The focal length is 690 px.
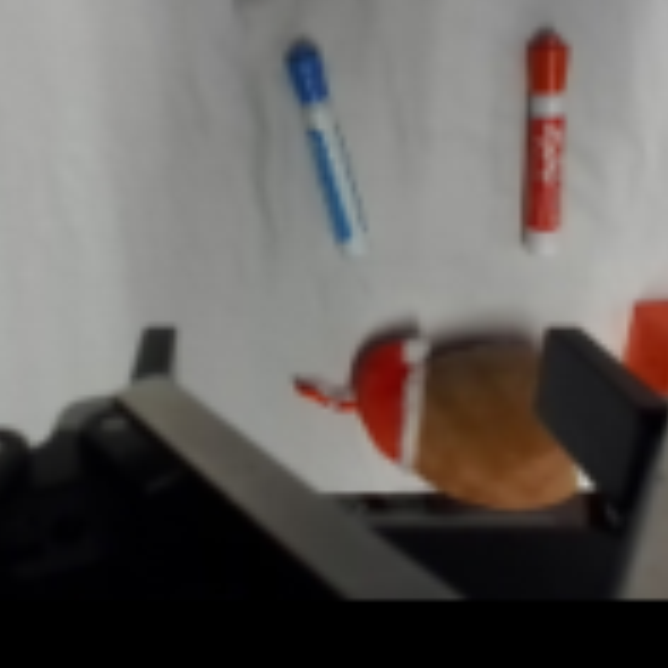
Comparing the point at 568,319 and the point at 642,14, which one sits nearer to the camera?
the point at 642,14

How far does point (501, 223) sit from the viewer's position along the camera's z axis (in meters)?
0.425

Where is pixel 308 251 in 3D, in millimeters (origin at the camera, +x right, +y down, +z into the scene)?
(-16, -51, 420)

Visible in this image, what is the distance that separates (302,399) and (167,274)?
0.128 m

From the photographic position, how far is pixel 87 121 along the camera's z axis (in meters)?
0.363

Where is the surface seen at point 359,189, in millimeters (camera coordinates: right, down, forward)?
(14, -85, 404)

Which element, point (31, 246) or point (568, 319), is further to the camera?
point (568, 319)

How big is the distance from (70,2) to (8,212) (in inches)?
5.09

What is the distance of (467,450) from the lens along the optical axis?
1.364 ft

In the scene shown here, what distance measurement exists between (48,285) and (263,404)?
164 mm

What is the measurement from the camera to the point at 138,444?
0.100 metres

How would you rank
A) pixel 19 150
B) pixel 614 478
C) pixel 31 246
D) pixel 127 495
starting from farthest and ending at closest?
pixel 31 246
pixel 19 150
pixel 614 478
pixel 127 495

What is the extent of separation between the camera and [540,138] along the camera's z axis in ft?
1.282

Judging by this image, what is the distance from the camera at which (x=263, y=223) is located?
40.7 cm

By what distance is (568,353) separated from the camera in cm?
14.5

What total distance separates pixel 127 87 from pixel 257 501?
1.084 feet

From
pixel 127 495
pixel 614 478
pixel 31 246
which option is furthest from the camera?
pixel 31 246

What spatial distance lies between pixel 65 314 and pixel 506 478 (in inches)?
11.01

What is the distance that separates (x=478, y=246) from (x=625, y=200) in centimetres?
8.6

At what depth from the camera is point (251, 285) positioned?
1.399 feet

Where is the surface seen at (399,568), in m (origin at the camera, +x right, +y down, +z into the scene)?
(0.006, 0.025, 0.078)

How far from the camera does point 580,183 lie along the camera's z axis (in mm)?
419

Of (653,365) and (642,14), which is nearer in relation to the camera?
(642,14)
